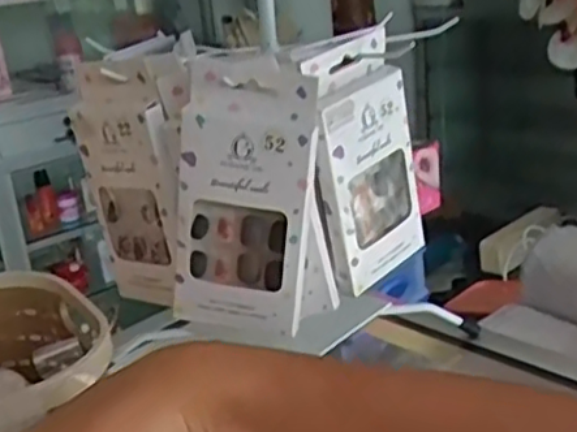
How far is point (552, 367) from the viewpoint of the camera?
0.527m

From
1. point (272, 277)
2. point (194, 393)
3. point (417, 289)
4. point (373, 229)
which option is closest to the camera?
point (194, 393)

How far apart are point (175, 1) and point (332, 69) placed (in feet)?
6.603

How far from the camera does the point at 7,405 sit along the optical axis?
0.363 metres

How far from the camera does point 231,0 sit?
2.237 meters

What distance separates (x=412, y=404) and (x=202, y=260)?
184 mm

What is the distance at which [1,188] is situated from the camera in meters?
1.733

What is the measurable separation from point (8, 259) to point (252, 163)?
1.489m

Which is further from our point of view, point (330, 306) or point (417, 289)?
point (417, 289)

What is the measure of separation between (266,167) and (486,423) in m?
0.181

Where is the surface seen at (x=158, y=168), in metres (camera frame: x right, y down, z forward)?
(-0.070, -0.026, 0.428)

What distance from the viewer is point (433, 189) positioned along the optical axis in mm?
764

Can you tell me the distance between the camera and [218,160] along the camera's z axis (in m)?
0.404

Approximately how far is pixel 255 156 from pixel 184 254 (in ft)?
0.228

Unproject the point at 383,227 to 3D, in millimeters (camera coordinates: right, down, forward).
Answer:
(57, 7, 474)

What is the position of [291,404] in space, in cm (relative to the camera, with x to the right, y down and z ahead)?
(0.1, 6.5, 27.3)

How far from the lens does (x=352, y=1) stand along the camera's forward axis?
8.583 ft

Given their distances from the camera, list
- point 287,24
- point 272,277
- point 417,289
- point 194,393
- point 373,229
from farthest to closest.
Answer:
1. point 287,24
2. point 417,289
3. point 373,229
4. point 272,277
5. point 194,393

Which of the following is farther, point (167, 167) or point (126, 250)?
point (126, 250)

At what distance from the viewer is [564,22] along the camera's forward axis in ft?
3.854

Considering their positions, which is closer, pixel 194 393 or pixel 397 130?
pixel 194 393

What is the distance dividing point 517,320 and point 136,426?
1.995 ft

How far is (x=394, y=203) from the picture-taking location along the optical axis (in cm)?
47.8
